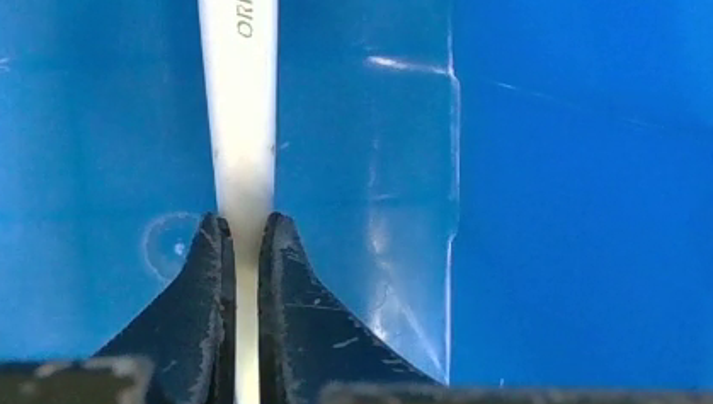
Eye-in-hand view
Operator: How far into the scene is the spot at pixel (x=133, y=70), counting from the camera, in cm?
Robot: Around 15.5 cm.
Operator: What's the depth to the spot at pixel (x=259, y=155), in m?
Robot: Approximately 0.140 m.
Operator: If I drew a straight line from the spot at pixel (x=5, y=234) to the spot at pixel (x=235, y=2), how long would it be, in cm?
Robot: roughly 7.6 cm
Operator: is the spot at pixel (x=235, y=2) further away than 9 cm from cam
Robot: Yep.
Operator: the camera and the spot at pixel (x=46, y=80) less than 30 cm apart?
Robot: Yep.
